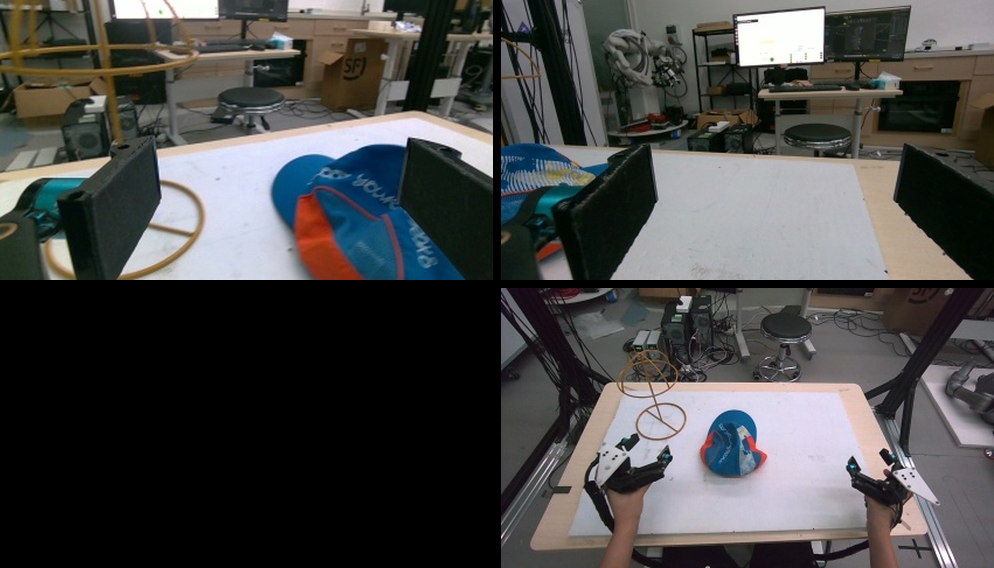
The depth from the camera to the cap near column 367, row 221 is 0.26m.
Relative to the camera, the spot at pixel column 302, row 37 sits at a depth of 2.76m.
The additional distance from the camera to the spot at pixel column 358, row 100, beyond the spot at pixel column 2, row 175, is 2.26m.
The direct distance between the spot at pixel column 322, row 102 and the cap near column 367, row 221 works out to 2.71m.
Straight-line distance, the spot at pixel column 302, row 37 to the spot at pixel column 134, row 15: 1.70m.
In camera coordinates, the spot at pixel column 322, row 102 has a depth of 2.86m.
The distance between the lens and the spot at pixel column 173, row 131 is 1.91m.
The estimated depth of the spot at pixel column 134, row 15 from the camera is 1.53m.
